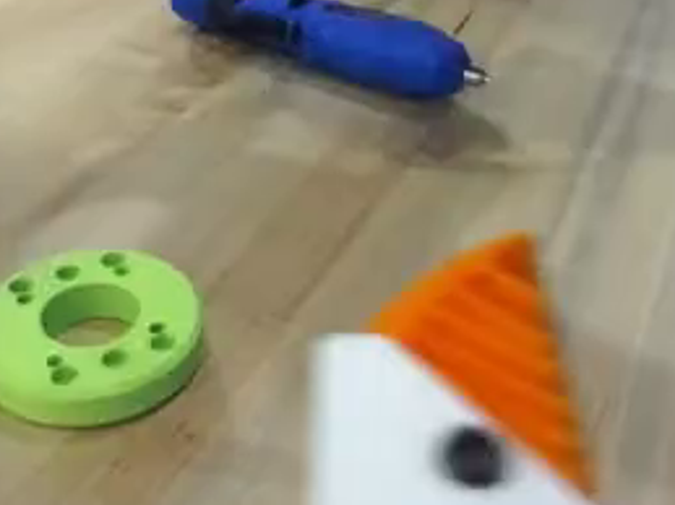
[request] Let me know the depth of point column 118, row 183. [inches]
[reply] Roughly 19.6 inches
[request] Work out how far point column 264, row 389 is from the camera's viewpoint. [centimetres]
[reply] Roughly 38.8 centimetres
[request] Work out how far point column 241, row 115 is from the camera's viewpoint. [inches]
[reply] Roughly 22.0 inches
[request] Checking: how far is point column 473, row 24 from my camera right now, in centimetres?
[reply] Roughly 68.1 centimetres
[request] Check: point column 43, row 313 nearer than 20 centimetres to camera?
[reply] No
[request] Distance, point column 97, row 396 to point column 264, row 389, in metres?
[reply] Roughly 0.067 metres
